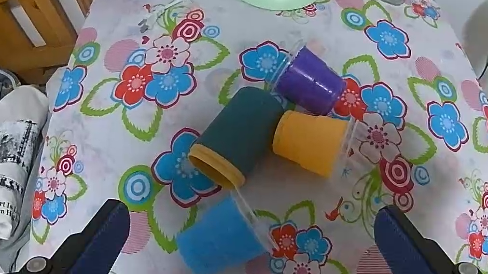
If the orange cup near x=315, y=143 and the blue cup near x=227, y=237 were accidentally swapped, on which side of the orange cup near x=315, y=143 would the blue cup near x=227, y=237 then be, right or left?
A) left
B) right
B
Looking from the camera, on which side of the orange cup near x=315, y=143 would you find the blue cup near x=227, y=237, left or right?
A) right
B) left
B
